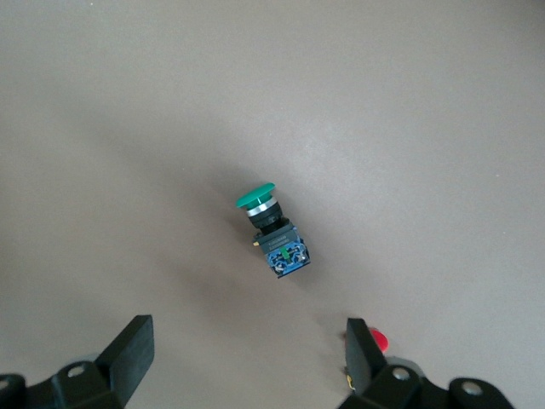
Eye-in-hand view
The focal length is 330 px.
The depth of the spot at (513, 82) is 0.29 m.
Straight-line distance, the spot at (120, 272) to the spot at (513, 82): 0.41 m.
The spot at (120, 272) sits 0.32 m from the camera.
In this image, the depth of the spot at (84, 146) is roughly 0.31 m.
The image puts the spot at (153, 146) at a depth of 0.31 m.
